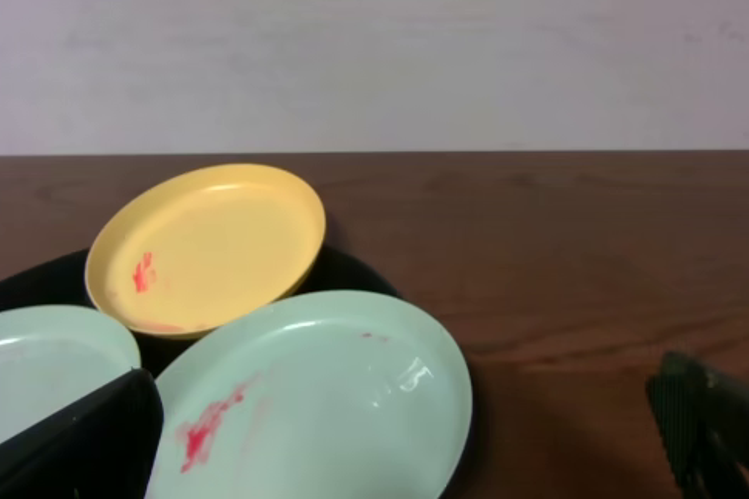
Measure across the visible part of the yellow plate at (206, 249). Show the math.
True size ≈ 17.8 cm
Edge pixels: (92, 298), (316, 198)
Size in pixels = √((316 − 92)² + (298 − 198)²) = 245 px
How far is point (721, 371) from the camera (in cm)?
31.1
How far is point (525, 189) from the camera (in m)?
0.526
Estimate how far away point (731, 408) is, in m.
0.073
